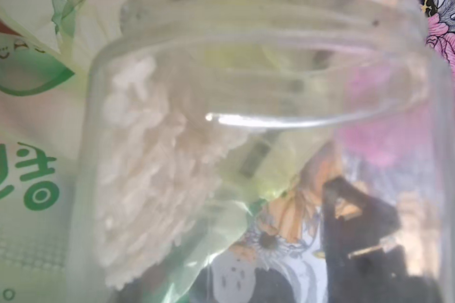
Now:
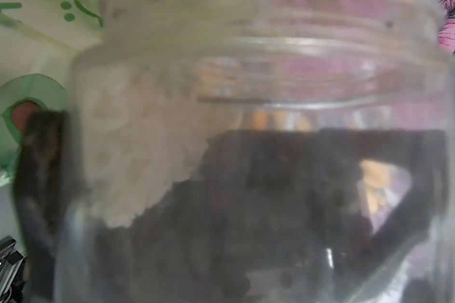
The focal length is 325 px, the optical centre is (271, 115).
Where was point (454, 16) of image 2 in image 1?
out of view
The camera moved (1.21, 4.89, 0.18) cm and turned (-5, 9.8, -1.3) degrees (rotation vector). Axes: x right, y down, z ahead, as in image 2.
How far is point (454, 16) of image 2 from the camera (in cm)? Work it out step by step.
Match in image 1: out of view, so can't triangulate
Estimated depth ≈ 68.9 cm
